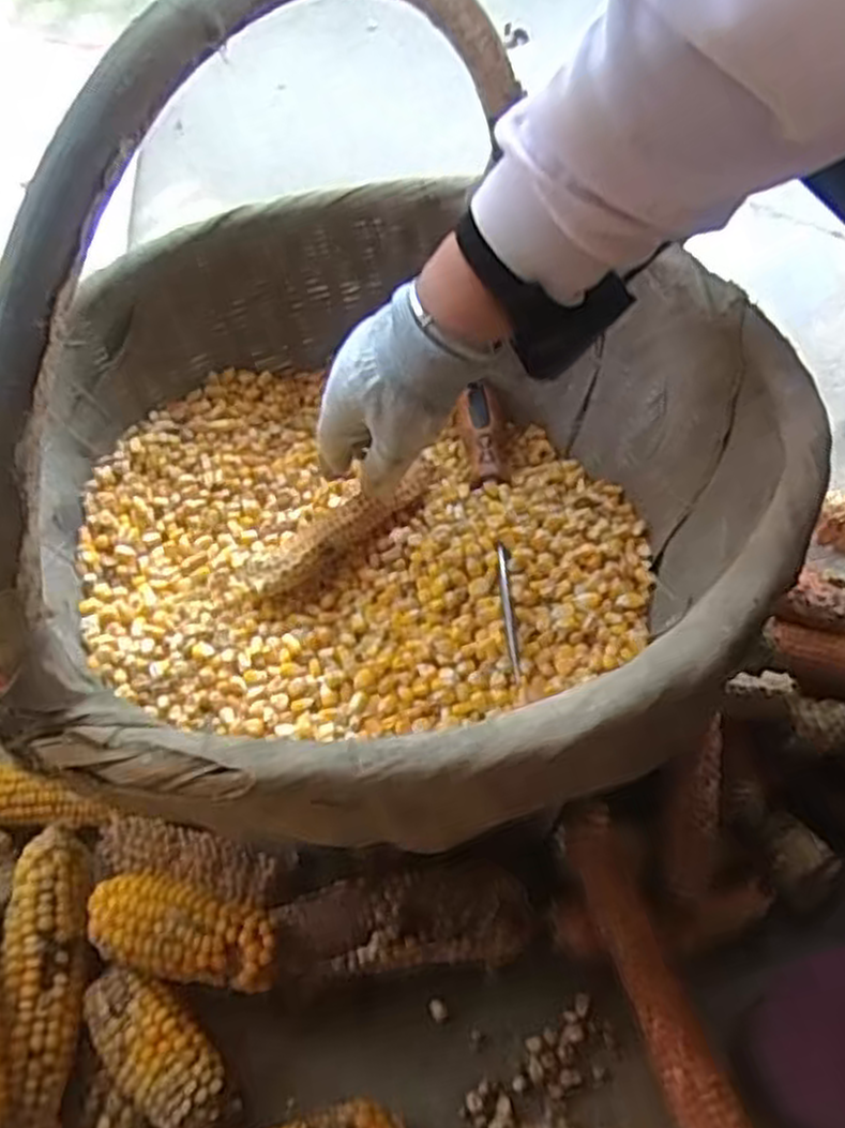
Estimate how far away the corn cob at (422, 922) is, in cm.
46.1
